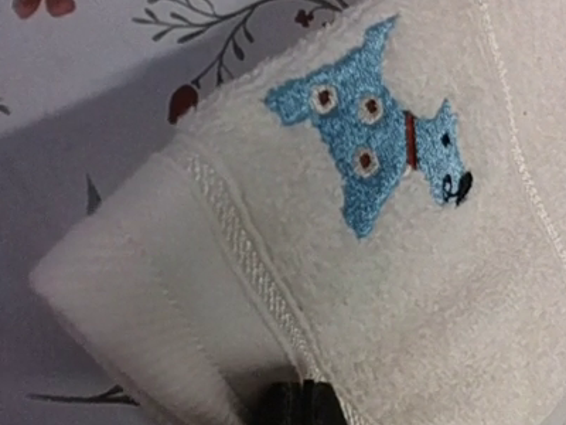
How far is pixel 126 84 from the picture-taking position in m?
0.085

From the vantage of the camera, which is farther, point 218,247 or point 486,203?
point 486,203

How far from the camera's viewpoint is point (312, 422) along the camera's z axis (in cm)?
8.1

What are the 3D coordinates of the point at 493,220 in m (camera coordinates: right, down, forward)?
(0.052, 0.003, 0.112)

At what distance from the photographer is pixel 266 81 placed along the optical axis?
87 millimetres

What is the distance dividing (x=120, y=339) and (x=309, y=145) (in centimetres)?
4.9

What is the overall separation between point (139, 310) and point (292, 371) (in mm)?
36

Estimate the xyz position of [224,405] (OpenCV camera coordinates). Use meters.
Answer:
(-0.012, 0.038, 0.090)

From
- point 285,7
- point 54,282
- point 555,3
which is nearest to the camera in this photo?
point 54,282

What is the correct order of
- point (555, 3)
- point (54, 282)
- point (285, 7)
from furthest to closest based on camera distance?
point (555, 3), point (285, 7), point (54, 282)

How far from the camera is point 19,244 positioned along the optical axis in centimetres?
8.1

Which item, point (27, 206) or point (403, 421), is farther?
point (403, 421)

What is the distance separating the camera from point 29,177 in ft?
0.264

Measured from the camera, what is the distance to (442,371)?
4.37 inches

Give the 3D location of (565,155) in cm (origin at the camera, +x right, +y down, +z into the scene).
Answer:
(8.2, -1.5, 12.3)

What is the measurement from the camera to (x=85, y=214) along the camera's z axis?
0.086 metres

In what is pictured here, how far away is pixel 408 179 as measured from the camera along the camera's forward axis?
100mm

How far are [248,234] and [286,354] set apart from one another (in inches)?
1.06

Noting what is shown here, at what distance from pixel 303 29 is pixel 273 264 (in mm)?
49

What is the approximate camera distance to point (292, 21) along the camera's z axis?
9.6 cm

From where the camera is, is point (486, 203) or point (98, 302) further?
point (486, 203)

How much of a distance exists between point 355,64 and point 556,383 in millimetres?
121

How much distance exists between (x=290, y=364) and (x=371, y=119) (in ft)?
0.172
